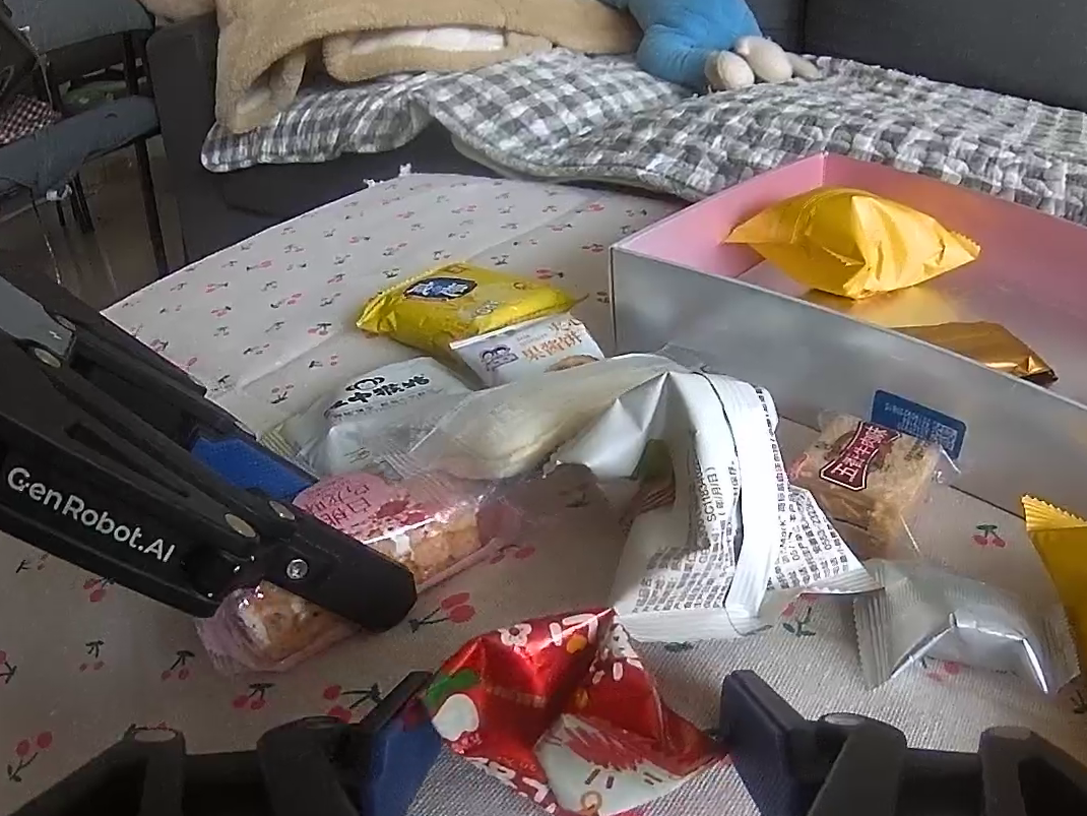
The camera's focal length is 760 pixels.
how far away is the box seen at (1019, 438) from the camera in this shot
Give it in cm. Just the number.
19.9
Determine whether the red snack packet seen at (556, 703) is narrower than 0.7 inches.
no
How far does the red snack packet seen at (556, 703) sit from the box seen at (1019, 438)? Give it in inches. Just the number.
6.5
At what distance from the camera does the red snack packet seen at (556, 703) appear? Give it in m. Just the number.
0.122
